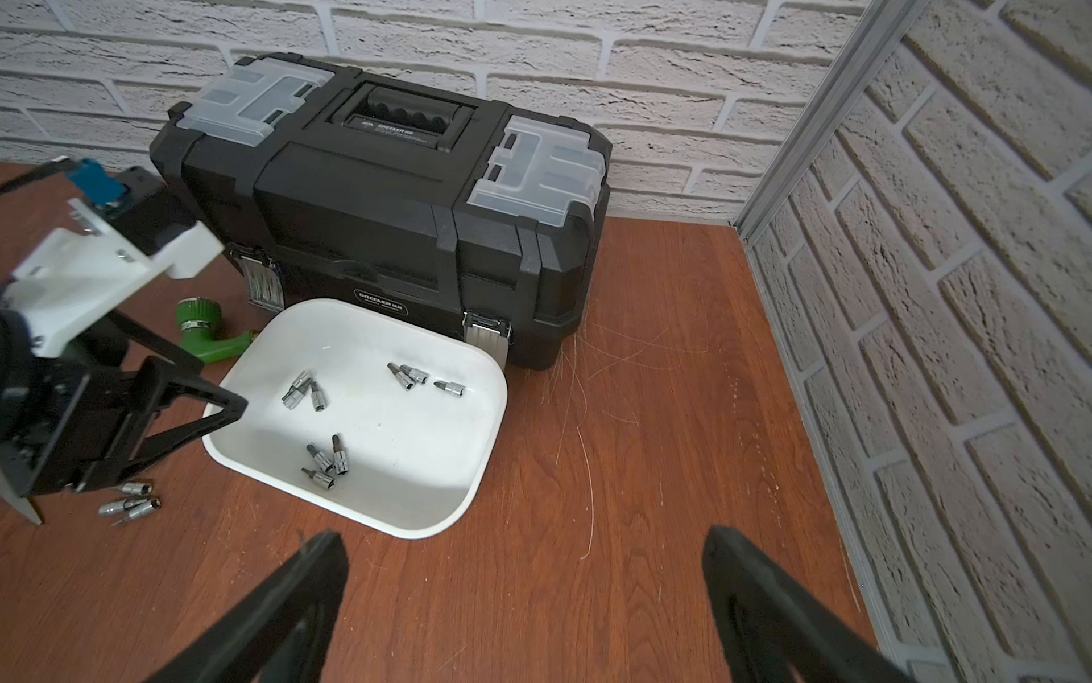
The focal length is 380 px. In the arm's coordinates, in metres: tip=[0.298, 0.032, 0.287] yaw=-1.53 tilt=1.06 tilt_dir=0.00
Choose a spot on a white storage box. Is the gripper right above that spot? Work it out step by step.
White storage box: at (418, 437)
Spot straight below the gripper: (505, 594)
Error right in the image ≈ -0.091 m
Error up in the image ≈ 0.124 m
Image right, in the arm's axes = (cos(yaw), sin(yaw)) = (cos(-1.53), sin(-1.53)) = (0.041, -0.999)
Image up, in the arm's axes = (-sin(yaw), cos(yaw)) = (0.999, 0.041)
Move = error right · image right + error up · image up = -0.091 · (0.041, -0.999) + 0.124 · (0.999, 0.041) = (0.120, 0.096) m
Goal = tip + move = (0.298, 0.032) + (0.120, 0.096) = (0.418, 0.128) m
Length of the move = √(0.120² + 0.096²) = 0.154 m
Lined up (within 0.02 m)? 0.154 ≥ 0.02, so no
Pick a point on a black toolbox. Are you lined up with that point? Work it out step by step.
Black toolbox: at (418, 202)
Spot straight below the gripper: (505, 594)
Error right in the image ≈ -0.082 m
Error up in the image ≈ 0.243 m
Image right, in the arm's axes = (cos(yaw), sin(yaw)) = (cos(-1.53), sin(-1.53)) = (0.041, -0.999)
Image up, in the arm's axes = (-sin(yaw), cos(yaw)) = (0.999, 0.041)
Move = error right · image right + error up · image up = -0.082 · (0.041, -0.999) + 0.243 · (0.999, 0.041) = (0.239, 0.092) m
Goal = tip + move = (0.298, 0.032) + (0.239, 0.092) = (0.537, 0.124) m
Length of the move = √(0.239² + 0.092²) = 0.256 m
Lined up (within 0.02 m)? 0.256 ≥ 0.02, so no
